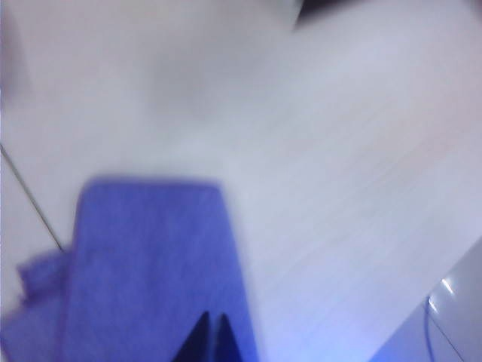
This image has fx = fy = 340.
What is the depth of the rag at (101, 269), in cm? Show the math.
Physical size ≈ 16.7 cm
Edge pixels: (19, 269), (240, 269)
Size in the image = 240 - 19 = 221 px
Depth = focal length · physical size / size in the image = 340 · 16.7 / 221 = 25.7 cm
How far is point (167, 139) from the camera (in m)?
0.319
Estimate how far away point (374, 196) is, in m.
0.364
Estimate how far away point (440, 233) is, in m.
0.373
